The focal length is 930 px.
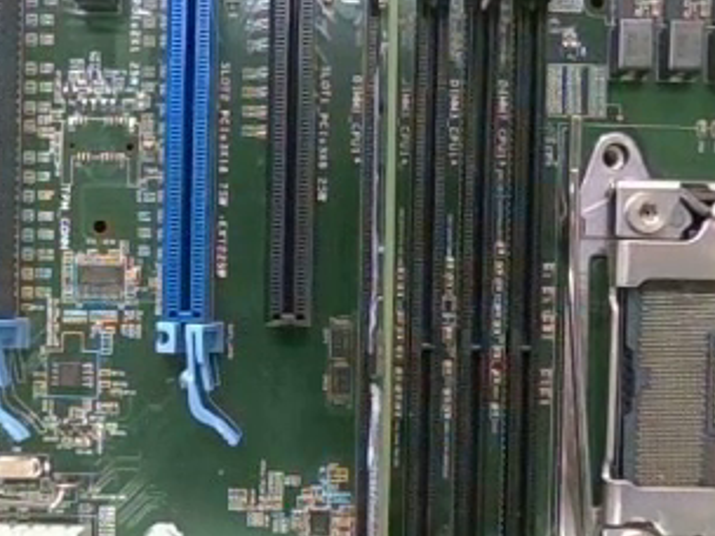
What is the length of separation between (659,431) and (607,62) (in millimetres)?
79

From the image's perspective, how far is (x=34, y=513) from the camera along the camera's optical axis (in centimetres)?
19.1

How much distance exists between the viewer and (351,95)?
0.199m

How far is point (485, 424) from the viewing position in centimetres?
19.3

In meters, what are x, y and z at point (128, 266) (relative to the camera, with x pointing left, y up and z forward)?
(0.048, 0.000, 0.195)

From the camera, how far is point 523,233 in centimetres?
19.6

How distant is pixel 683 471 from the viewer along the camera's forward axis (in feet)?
0.629

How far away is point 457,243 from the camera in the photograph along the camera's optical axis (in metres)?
0.196

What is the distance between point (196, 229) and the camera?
0.191 m

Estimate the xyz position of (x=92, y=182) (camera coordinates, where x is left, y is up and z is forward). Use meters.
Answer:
(0.055, 0.018, 0.196)

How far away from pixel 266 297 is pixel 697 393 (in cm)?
9.3

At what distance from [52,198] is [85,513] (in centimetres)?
6.7

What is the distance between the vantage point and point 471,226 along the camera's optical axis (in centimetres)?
19.6

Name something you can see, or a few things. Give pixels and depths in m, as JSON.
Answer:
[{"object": "ram", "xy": [375, 287], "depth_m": 0.193}]

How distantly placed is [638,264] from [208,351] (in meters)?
0.090
